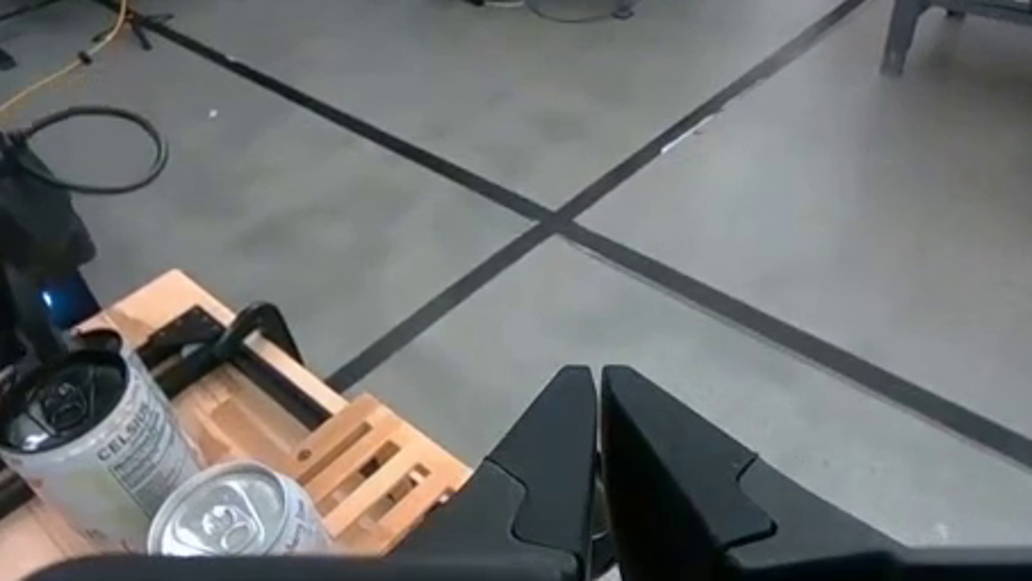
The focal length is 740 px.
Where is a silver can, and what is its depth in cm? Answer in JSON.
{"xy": [240, 511], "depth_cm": 28.9}
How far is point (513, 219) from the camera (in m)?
2.261
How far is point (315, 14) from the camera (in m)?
3.598
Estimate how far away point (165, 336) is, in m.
0.757
